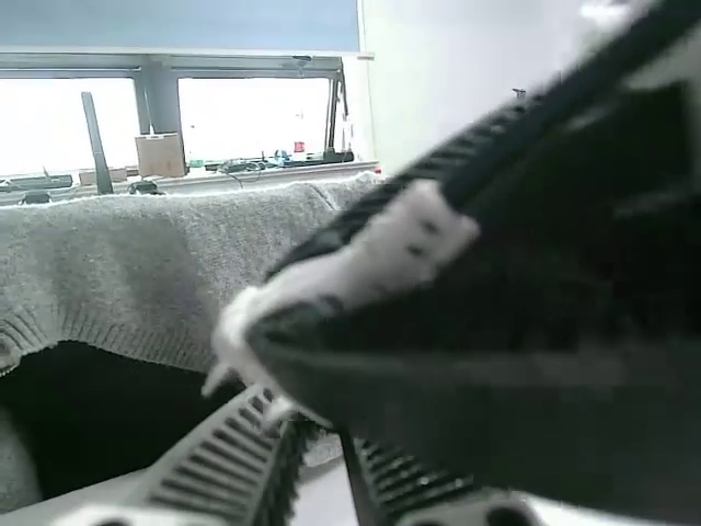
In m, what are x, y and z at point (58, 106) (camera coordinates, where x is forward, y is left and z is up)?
(2.232, 1.315, 0.710)

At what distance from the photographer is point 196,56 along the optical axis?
232.0cm

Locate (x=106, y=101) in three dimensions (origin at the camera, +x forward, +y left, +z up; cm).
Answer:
(227.4, 111.7, 74.8)

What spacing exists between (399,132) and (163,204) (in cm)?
241.5

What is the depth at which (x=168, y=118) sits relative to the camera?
7.798 feet

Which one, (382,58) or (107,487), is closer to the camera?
(107,487)

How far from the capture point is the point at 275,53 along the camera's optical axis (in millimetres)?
2390

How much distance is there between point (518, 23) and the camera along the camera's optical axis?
8.439 ft

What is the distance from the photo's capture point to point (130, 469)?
20.11 inches

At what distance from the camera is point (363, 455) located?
9.5cm

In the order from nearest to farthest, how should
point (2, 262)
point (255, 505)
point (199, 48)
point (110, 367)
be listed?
point (255, 505)
point (2, 262)
point (110, 367)
point (199, 48)

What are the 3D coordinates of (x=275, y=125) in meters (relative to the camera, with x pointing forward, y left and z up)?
(2.560, 0.390, 0.720)

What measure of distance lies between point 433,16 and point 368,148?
0.724m

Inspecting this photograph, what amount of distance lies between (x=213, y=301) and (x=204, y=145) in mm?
2269

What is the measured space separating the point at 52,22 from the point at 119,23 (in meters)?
0.267

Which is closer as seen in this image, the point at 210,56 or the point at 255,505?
the point at 255,505

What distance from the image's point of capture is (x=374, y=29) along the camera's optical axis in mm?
2531

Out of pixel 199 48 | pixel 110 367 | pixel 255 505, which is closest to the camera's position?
pixel 255 505

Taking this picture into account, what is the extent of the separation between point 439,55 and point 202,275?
2.514 m

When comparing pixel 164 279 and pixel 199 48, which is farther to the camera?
pixel 199 48

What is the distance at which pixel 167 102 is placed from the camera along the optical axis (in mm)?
2353

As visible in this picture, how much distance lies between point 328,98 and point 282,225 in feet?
7.637

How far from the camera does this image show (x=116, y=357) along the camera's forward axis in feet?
1.529
